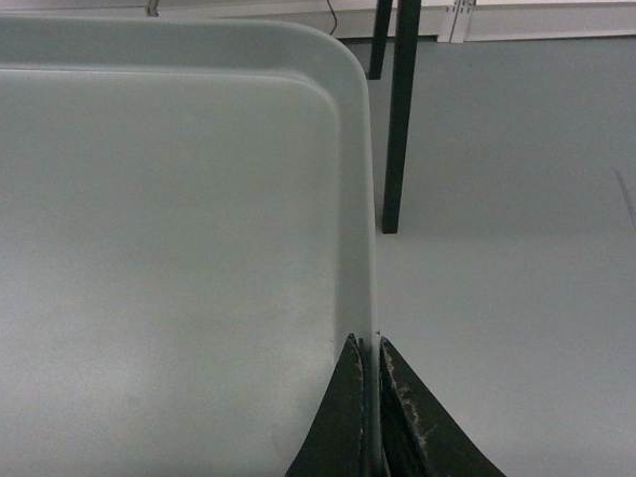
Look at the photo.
the spot at (306,327) range from camera ... 109 mm.
the spot at (339,200) vs the black leg near (398,105) farther ... The black leg near (398,105).
the spot at (78,396) camera distance ... 100 mm.
which nearer the spot at (264,151) vs the spot at (10,348) ... The spot at (10,348).
